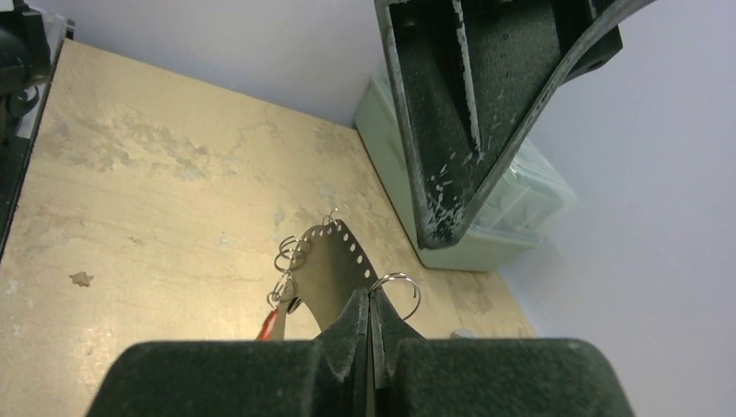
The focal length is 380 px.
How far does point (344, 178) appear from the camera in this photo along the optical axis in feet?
2.177

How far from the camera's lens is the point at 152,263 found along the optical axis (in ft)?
1.217

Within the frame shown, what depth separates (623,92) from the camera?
0.634 metres

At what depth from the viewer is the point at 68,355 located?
0.286 m

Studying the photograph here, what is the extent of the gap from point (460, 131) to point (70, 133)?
0.477m

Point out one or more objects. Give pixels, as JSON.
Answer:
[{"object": "red tag", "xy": [270, 324]}]

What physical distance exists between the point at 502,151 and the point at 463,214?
2.3 centimetres

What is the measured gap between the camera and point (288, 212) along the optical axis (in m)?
0.527

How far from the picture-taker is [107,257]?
1.155 feet

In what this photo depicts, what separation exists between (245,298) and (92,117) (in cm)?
29.3

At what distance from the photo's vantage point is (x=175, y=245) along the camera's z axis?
398 millimetres

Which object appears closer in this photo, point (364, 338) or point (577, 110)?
point (364, 338)

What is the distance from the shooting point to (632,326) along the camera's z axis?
0.574 m

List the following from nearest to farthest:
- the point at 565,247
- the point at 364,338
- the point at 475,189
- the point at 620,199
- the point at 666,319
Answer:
1. the point at 364,338
2. the point at 475,189
3. the point at 666,319
4. the point at 620,199
5. the point at 565,247

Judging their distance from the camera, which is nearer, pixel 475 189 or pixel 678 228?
pixel 475 189

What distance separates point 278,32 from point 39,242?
478 millimetres

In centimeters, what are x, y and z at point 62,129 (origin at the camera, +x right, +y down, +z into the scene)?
(-33.9, -8.8, 42.2)

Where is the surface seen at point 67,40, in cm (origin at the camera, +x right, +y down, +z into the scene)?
(-41.4, -23.1, 52.6)
